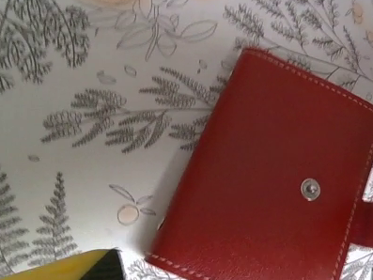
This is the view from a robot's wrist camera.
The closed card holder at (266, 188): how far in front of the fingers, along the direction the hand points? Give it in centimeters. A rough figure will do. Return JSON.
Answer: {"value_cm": 6}
